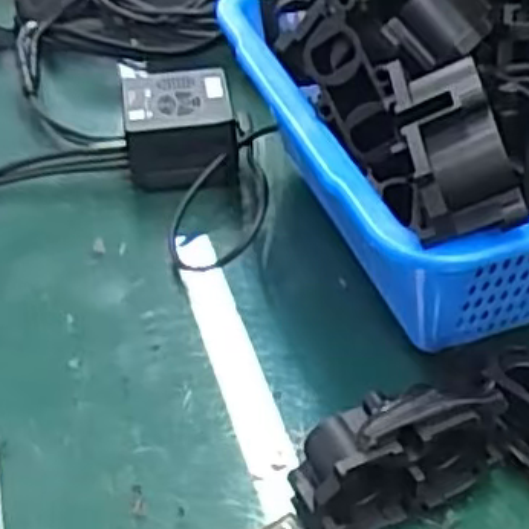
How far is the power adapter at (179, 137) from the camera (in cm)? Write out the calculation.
Opposite edges: (181, 69), (181, 190)
Actual size ≈ 8.7 cm
Size in pixels = 190 − 69 = 121 px
Focal length ≈ 930 px
Depth = focal length × actual size ÷ size in pixels = 930 × 8.7 ÷ 121 = 66.9 cm
